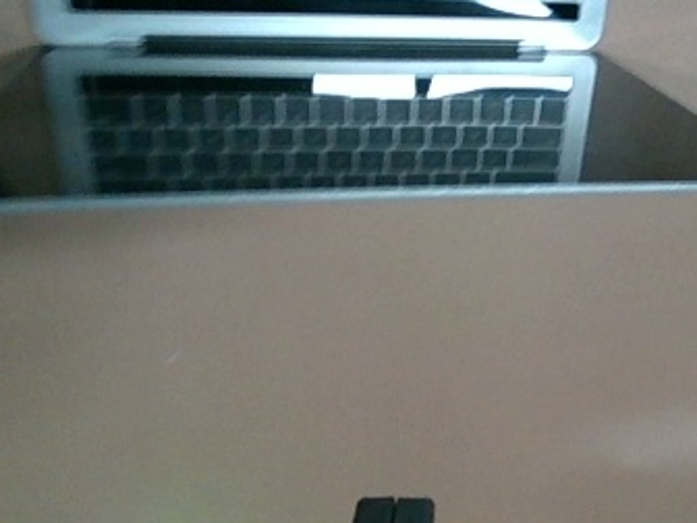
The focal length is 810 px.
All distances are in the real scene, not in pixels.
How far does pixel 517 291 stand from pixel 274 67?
0.226 metres

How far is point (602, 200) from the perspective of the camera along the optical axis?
511 millimetres

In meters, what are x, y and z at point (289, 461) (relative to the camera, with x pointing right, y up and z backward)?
(-0.040, -0.141, -0.580)

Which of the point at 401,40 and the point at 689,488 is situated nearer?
the point at 401,40

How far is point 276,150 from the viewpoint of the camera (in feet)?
1.009

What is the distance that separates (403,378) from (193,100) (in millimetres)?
270

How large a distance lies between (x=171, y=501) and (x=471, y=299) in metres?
0.254

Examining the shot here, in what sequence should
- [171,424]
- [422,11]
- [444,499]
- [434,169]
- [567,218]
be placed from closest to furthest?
[434,169] < [422,11] < [567,218] < [171,424] < [444,499]

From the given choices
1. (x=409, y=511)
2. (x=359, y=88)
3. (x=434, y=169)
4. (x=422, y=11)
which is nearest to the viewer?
(x=409, y=511)

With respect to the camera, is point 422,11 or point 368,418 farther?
point 368,418

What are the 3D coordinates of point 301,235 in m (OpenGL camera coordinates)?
(-0.027, 0.016, -0.496)

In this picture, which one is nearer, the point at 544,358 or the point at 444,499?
the point at 544,358

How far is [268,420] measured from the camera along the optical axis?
0.560 metres

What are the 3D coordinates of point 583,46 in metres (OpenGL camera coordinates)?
(0.139, 0.127, -0.458)

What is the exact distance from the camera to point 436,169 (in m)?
0.293

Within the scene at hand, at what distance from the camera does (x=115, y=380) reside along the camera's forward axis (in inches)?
20.84

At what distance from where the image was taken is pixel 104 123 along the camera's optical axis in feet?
1.077

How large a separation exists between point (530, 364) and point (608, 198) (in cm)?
13.4

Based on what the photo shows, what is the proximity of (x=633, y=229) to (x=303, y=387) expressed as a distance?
0.247 meters

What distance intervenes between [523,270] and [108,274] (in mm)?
259

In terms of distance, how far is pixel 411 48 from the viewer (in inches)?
17.62

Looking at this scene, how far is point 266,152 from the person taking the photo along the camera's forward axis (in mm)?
305

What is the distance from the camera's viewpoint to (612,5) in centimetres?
45.1
